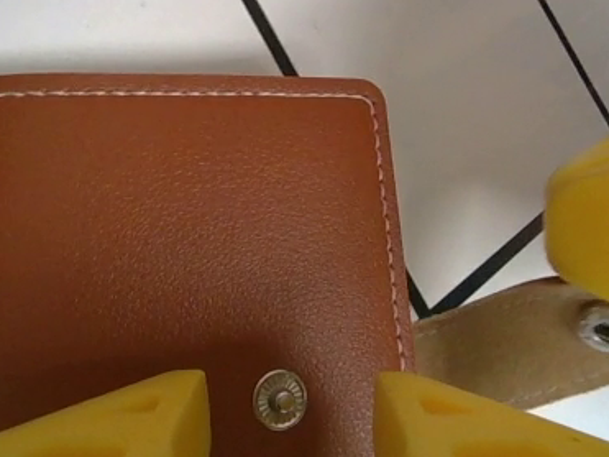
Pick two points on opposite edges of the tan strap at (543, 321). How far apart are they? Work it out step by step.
Real size ≈ 1.9 cm
Endpoints: (531, 281), (566, 396)
Apparent size = √((566 − 531)² + (396 − 281)²) = 120 px
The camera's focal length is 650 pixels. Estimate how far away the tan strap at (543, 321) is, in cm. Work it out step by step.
Distance = focal length × real size / apparent size = 650 × 1.9 / 120 = 10.3 cm
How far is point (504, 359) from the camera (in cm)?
11.2
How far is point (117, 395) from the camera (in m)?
0.081
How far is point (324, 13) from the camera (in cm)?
15.3
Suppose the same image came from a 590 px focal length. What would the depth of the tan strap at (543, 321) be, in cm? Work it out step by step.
Distance = focal length × real size / apparent size = 590 × 1.9 / 120 = 9.3 cm
